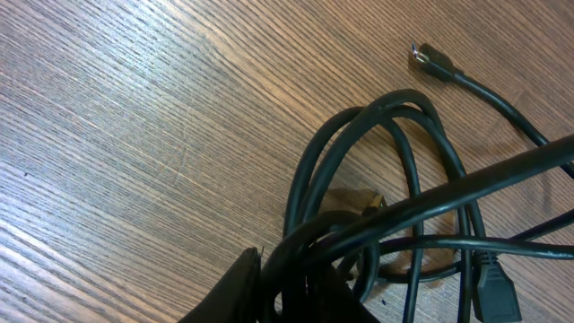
nearer of the spot at x=134, y=158 and the spot at x=431, y=252: spot at x=134, y=158
estimated 3D distance, the spot at x=431, y=252 to the spot at x=207, y=277 (centimetres): 13.3
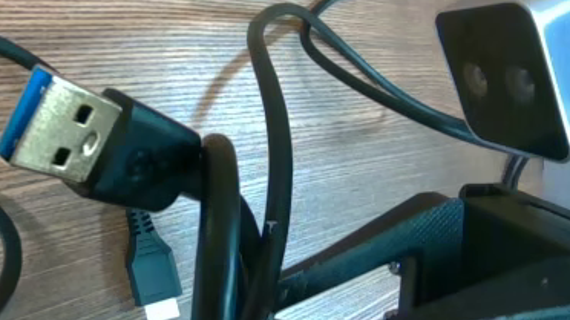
nearer of the spot at x=221, y=106 and the spot at x=285, y=317: spot at x=221, y=106
estimated 3D distance, the spot at x=538, y=20 to the spot at x=506, y=46 (centimetres): 1.3
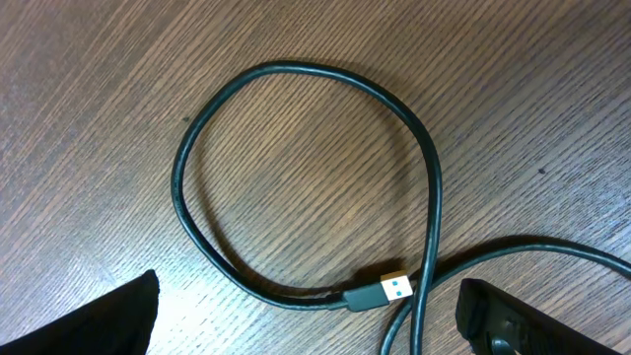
nearer of the spot at x=25, y=49 and the spot at x=503, y=37: spot at x=503, y=37
estimated 3D distance, the spot at x=416, y=129 to the spot at x=25, y=49 (centimetres): 21.7
